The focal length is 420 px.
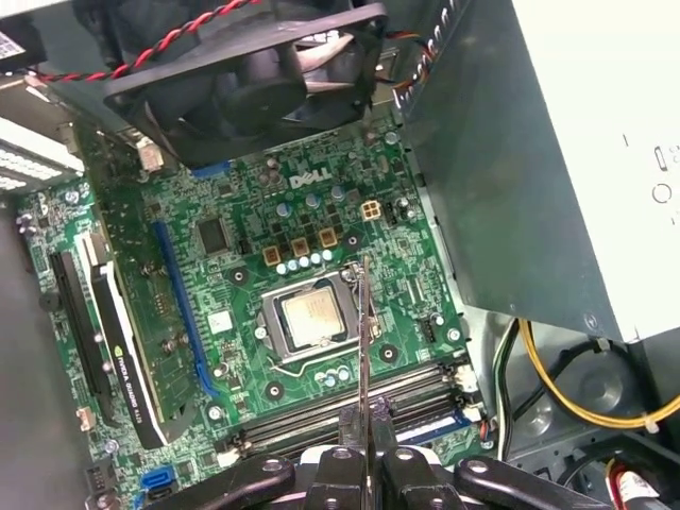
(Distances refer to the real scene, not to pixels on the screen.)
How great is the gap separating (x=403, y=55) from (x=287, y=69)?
0.08m

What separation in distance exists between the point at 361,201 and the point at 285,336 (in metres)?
0.10

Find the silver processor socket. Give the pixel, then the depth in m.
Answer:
(307, 319), 0.260 m

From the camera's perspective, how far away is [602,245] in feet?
0.42

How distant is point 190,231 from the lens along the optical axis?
265mm

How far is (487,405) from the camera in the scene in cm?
27.4

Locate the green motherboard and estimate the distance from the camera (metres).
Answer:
(244, 277), 0.266 metres

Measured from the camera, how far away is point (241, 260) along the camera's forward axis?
266 mm

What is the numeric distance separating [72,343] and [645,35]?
317mm

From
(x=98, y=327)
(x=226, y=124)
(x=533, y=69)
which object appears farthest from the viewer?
(x=98, y=327)

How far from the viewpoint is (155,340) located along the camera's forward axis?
0.678 ft

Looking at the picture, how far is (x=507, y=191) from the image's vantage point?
173 mm

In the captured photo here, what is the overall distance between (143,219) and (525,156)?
20.0 centimetres

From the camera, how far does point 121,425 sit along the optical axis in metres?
0.26

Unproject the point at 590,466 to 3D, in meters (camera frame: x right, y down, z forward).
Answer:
(0.156, 0.128, 0.258)

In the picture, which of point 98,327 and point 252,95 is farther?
point 98,327

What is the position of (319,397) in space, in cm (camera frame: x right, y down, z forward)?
(-1.2, 8.6, 26.4)

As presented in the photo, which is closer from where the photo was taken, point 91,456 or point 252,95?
point 252,95

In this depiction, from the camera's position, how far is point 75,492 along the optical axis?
23.9cm
